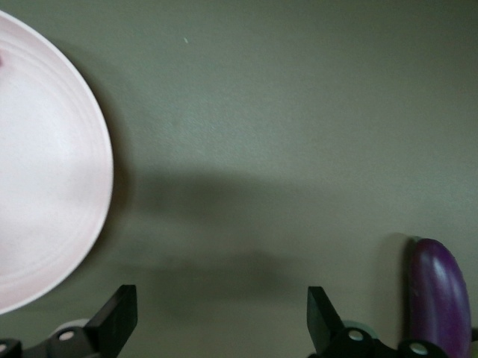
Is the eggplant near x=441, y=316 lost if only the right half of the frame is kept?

No

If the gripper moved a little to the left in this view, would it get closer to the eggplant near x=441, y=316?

No

